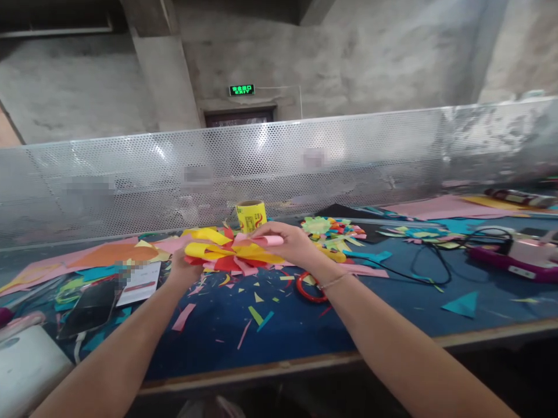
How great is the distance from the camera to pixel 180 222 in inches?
29.70

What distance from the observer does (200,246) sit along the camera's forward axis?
23.3 cm

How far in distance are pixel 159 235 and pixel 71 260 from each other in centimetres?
28.5

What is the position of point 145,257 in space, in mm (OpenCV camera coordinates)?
(-391, 194, 463)

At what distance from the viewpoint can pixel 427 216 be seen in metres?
0.786

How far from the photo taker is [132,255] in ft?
1.561

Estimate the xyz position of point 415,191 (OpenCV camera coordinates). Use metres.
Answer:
(0.627, -0.109, 1.059)

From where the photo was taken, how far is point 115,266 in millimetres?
414

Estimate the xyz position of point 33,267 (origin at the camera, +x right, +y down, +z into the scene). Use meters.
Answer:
(-0.771, 0.253, 0.409)

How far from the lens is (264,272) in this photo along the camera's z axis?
0.421 metres

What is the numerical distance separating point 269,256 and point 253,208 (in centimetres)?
23.5

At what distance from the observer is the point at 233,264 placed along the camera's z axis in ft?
0.973

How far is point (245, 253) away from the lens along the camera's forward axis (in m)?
0.333

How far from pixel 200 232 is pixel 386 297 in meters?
0.376

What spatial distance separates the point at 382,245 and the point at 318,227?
0.541 ft

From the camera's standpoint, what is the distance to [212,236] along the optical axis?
0.360 metres

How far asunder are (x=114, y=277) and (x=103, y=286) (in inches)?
1.38
